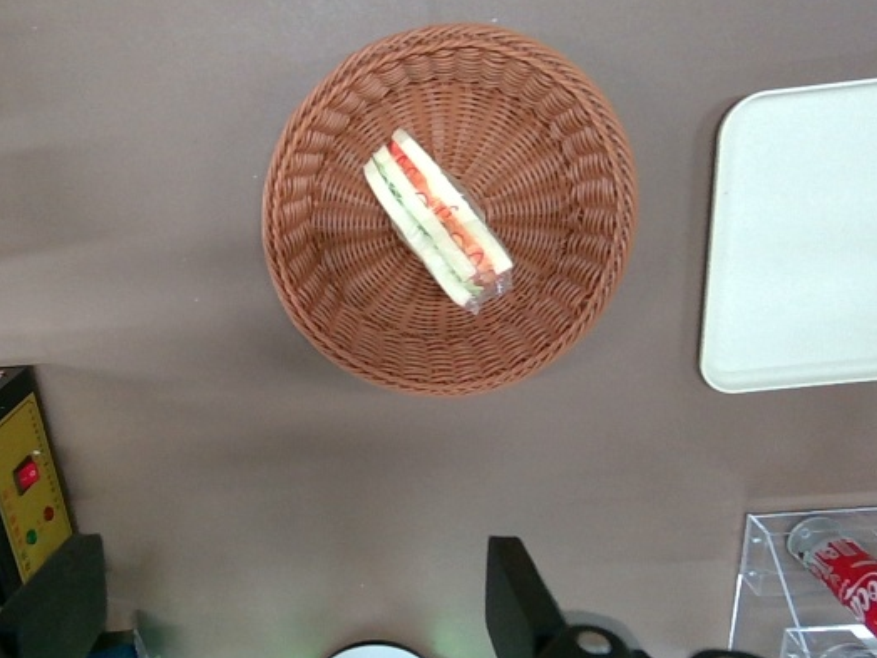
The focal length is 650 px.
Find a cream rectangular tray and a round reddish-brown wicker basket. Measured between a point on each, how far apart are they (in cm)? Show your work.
Cream rectangular tray: pixel (795, 246), depth ~ 56.4 cm
Round reddish-brown wicker basket: pixel (312, 262), depth ~ 55.7 cm
Gap in the image plane ~ 42.3 cm
Depth gap = 56.4 - 55.7 = 0.7 cm
Straight-line distance = sqrt(gap in the image plane**2 + depth gap**2) = sqrt(42.3**2 + 0.7**2) = 42.3 cm
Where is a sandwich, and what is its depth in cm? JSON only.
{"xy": [437, 221], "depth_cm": 47.3}
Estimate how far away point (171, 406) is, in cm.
63.5
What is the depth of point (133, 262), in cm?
58.6
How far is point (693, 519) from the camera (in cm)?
66.3
